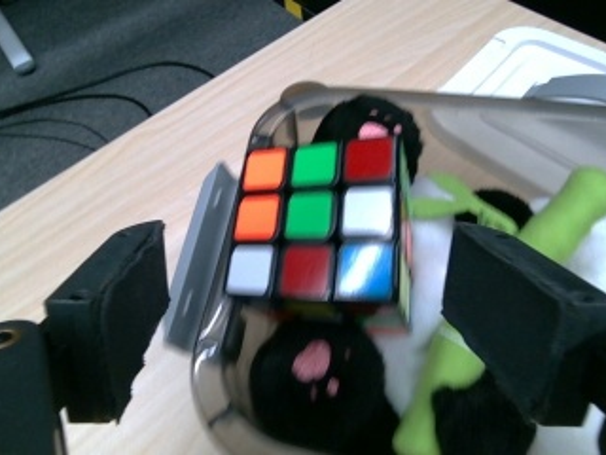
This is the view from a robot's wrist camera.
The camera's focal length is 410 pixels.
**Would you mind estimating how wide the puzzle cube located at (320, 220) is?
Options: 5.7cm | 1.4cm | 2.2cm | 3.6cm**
5.7cm

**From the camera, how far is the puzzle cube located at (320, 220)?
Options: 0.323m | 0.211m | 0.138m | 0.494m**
0.138m

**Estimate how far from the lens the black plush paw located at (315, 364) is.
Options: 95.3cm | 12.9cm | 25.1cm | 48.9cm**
12.9cm

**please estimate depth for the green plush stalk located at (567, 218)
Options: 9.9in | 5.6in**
5.6in

